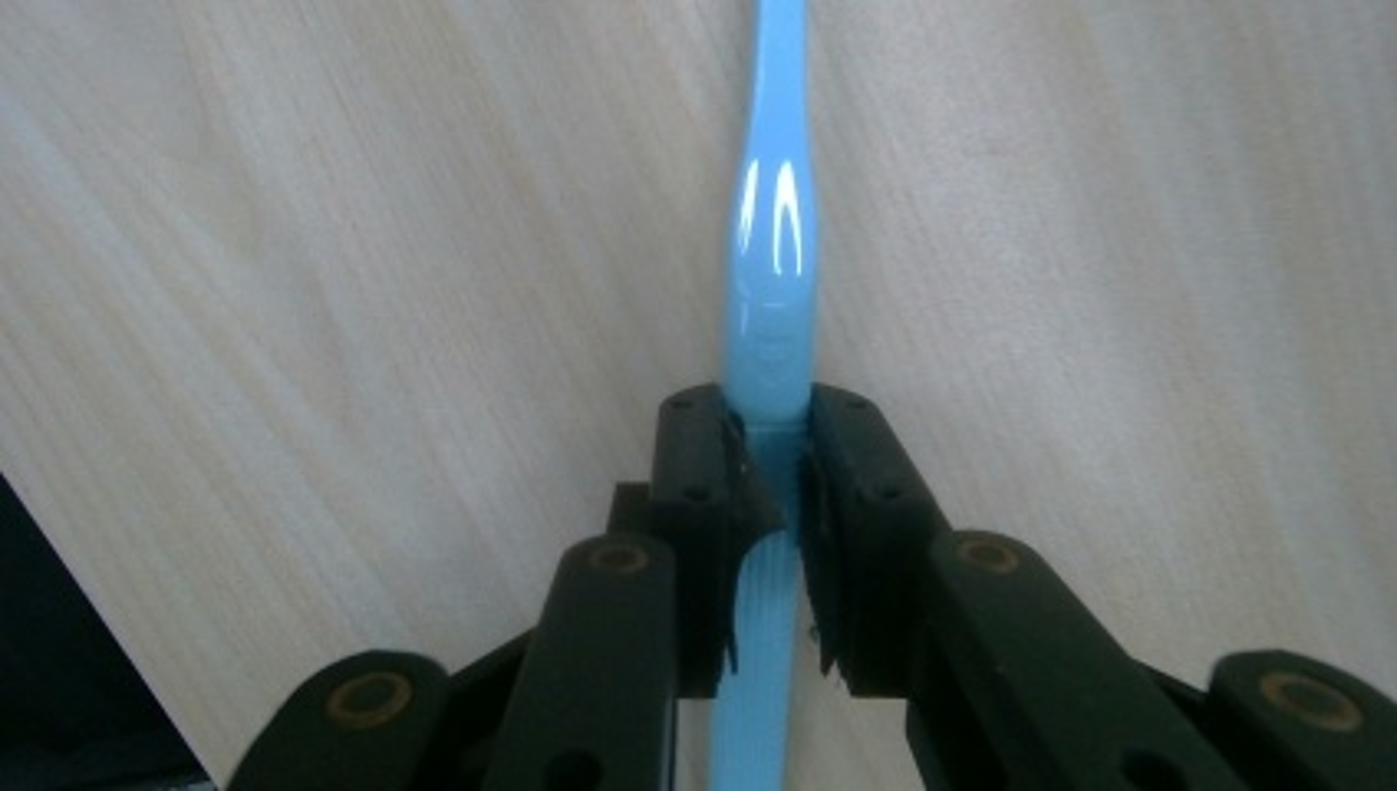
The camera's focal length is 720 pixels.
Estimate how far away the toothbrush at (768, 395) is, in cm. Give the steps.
True span ≈ 1.1 cm
Edges: (725, 393), (808, 397)
Span in pixels = sqrt((808 - 725)^2 + (397 - 393)^2) = 83 px
Distance = focal length * true span / span in pixels = 720 * 1.1 / 83 = 9.5 cm
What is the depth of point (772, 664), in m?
0.101
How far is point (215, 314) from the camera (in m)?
0.121
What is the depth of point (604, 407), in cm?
12.1
